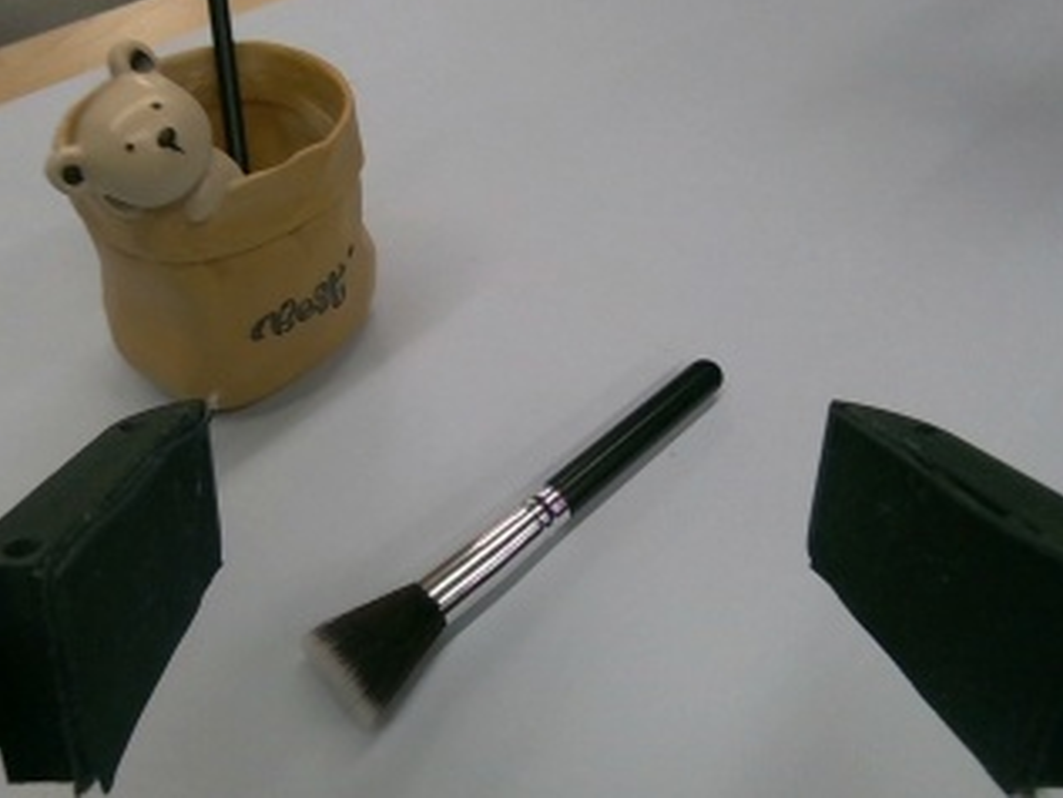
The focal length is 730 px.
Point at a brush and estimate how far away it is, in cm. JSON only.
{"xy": [514, 538], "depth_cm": 19.2}
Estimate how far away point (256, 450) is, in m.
0.22
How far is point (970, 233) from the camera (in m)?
0.28
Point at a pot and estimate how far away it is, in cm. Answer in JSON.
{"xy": [222, 229], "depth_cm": 17.5}
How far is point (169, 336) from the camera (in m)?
0.20
